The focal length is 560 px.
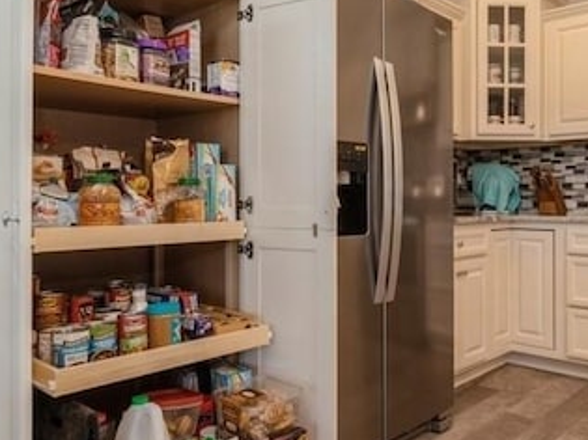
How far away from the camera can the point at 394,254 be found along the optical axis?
2.04 meters

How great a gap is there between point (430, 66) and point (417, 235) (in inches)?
27.9

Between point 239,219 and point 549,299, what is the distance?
2060 mm

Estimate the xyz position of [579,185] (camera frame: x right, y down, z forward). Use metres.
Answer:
(1.89, -0.23, 3.56)

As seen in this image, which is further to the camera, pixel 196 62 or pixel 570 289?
pixel 570 289

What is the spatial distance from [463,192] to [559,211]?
629 mm

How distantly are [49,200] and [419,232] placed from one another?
52.6 inches

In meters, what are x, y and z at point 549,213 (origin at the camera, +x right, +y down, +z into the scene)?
(1.67, -0.04, 3.52)

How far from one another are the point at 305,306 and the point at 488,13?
2485 mm

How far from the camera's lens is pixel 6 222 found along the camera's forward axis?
4.39 feet

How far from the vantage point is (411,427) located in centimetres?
219

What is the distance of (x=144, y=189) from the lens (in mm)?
1831

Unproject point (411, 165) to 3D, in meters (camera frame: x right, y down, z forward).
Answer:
(0.47, -0.22, 2.18)

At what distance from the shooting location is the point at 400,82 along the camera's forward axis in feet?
7.00

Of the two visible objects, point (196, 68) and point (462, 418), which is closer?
point (196, 68)

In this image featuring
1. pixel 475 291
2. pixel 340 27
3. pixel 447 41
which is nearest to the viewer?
pixel 340 27

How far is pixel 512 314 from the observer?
129 inches

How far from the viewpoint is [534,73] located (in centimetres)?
340

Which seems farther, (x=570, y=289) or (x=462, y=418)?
(x=570, y=289)

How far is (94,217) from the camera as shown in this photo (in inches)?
63.2

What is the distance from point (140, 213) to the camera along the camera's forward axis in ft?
5.74

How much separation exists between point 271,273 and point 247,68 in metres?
0.73

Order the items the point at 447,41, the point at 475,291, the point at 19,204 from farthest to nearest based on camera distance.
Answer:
the point at 475,291, the point at 447,41, the point at 19,204
